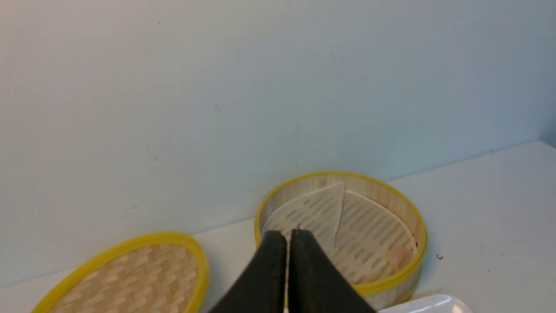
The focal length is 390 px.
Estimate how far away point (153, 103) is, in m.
0.527
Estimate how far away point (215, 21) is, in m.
0.495
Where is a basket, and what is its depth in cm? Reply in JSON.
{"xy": [362, 218], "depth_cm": 66.3}
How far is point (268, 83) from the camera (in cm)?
57.6
